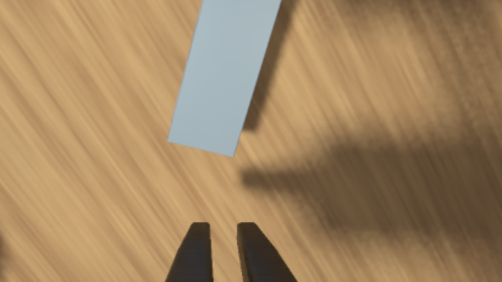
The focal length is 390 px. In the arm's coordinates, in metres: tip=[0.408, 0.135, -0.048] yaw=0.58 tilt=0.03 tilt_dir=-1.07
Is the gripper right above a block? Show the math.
Block: at (225, 59)
Where the gripper would land: (216, 170)
Gap right in the picture ~ 0.001 m
Gap up in the picture ~ 0.059 m
Picture right, in the arm's axes = (cos(yaw), sin(yaw)) = (cos(0.58), sin(0.58)) = (0.836, 0.548)
Picture up, in the arm's axes = (-sin(yaw), cos(yaw)) = (-0.548, 0.836)
Move = gap right * picture right + gap up * picture up = 0.001 * (0.836, 0.548) + 0.059 * (-0.548, 0.836) = (-0.031, 0.050) m
Goal = tip + move = (0.408, 0.135) + (-0.031, 0.050) = (0.377, 0.185) m
Distance to move = sqrt((-0.031)**2 + 0.050**2) = 0.059 m
Lined up (within 0.02 m)? 0.059 >= 0.02, so no
